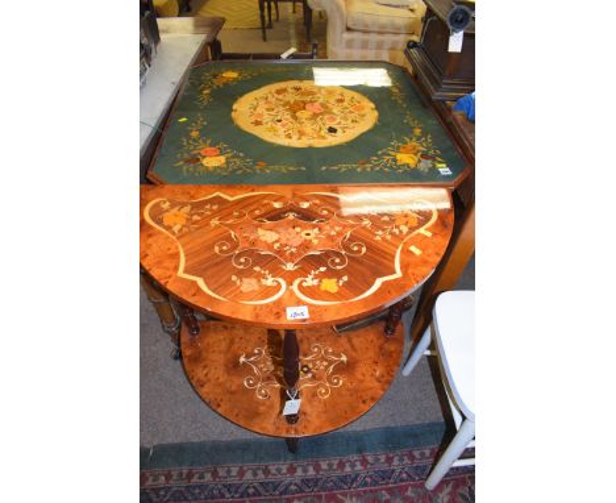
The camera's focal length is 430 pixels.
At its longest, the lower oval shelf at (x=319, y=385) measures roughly 542 mm.
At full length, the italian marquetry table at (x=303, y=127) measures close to 725 mm.
